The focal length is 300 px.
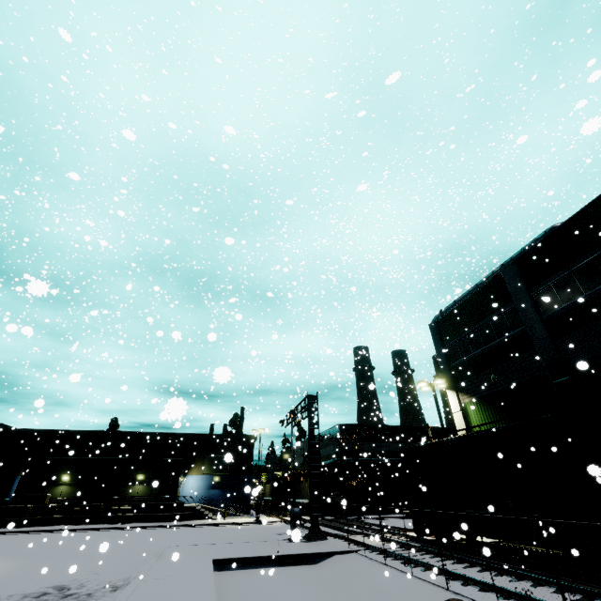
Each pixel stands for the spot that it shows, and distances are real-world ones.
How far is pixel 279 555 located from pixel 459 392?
1630 cm

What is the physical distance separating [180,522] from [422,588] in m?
31.6

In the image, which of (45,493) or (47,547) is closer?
(47,547)

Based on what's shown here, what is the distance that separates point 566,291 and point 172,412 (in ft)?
68.4

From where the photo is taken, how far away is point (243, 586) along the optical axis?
38.4 ft

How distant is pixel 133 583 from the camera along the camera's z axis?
33.9 feet

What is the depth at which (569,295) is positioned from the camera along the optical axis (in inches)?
636

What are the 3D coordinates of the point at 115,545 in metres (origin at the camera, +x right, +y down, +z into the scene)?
(-12.54, 16.62, 20.42)

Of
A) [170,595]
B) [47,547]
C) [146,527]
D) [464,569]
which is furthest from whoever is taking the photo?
[146,527]

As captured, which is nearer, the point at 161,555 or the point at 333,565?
the point at 333,565

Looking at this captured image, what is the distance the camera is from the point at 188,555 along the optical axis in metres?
15.1

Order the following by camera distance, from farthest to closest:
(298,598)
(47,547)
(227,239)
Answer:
(47,547)
(298,598)
(227,239)

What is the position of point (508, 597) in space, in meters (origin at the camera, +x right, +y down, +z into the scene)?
(5.85, 8.35, 8.45)

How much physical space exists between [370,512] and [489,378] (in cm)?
2911

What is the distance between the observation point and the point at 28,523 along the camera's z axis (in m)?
29.7

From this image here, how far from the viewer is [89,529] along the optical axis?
2848 centimetres

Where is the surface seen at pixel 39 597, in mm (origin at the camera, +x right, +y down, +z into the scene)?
(-8746, 9976, 10086)

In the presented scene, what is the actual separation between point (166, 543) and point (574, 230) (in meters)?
32.0

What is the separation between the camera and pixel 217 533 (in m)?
25.3

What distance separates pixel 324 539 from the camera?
738 inches

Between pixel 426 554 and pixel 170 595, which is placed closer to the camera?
pixel 170 595

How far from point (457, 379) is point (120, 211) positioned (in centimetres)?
2450

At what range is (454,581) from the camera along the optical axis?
33.3 ft
